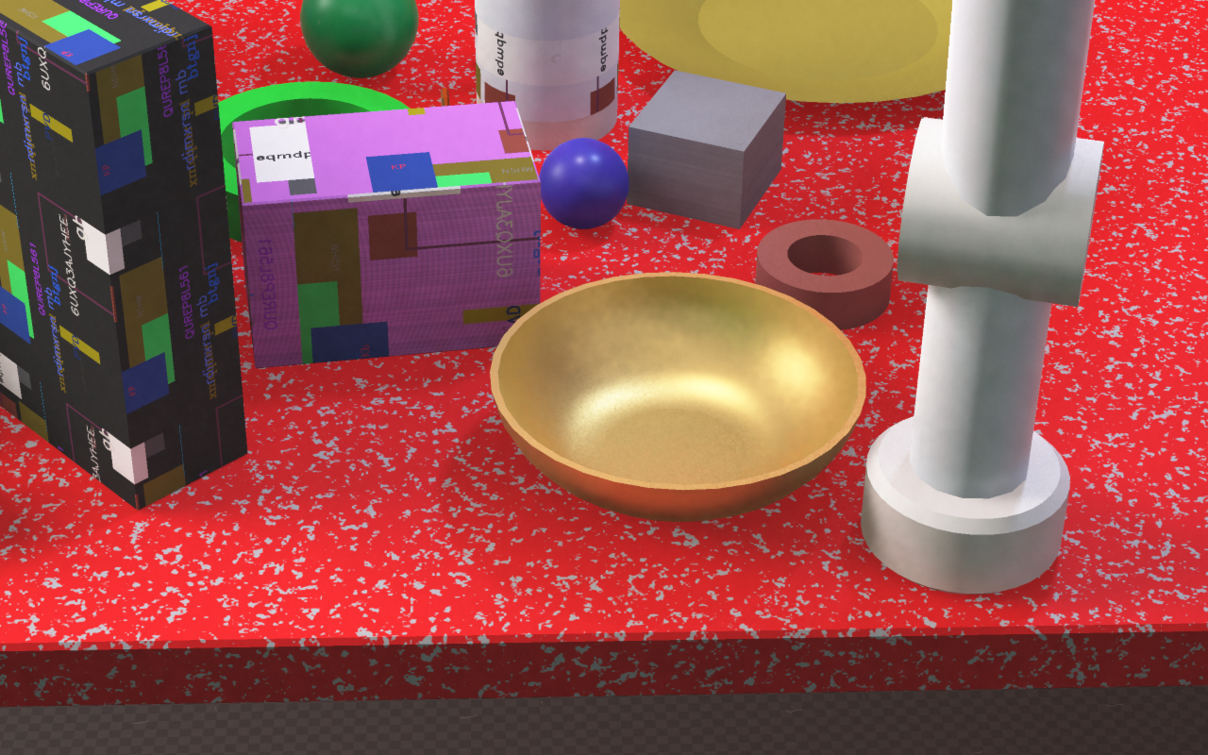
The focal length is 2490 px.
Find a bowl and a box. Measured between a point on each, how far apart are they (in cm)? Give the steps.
Bowl: pixel (678, 394), depth ≈ 98.9 cm
Box: pixel (387, 231), depth ≈ 97.9 cm
Difference in the image plane ≈ 13.1 cm
Depth difference = 98.9 − 97.9 = 1.0 cm
Distance = √(difference in the image plane² + depth difference²) = √(13.1² + 1.0²) = 13.1 cm
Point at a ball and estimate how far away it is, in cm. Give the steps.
Location: (583, 183)
Opposite edges: (584, 138), (584, 228)
Apparent size = 228 − 138 = 90 px
Real size ≈ 3.9 cm
Depth = focal length × real size / apparent size = 2490 × 3.9 / 90 = 107.9 cm
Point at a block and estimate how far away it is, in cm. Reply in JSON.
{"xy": [706, 148], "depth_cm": 108.2}
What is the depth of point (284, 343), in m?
1.001
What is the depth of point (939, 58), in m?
1.214
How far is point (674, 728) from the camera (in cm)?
188.9
